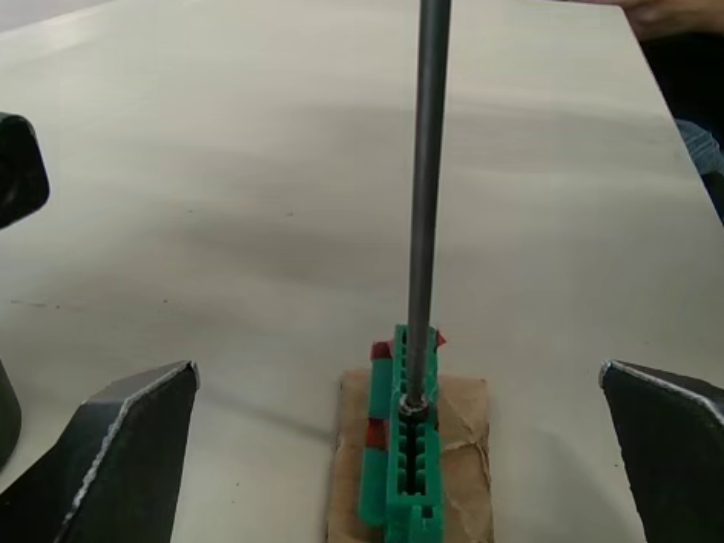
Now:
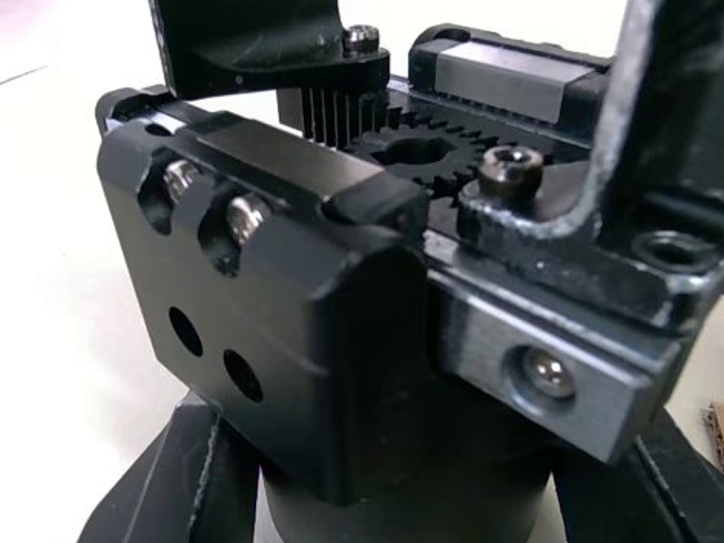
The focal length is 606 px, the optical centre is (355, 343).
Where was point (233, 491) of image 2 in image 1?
on the gripper
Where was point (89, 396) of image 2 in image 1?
out of view
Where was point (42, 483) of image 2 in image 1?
out of view
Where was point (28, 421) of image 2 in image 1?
out of view
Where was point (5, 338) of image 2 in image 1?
out of view
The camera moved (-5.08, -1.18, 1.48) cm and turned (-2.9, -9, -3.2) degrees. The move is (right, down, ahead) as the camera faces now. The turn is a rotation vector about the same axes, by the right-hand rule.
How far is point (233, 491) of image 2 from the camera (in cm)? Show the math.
Match in image 1: it moves with the camera, so can't triangulate
Depth by eye ≈ 7.1 cm
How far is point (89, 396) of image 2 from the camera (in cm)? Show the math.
Match in image 1: out of view, so can't triangulate
Depth by eye ≈ 11.9 cm
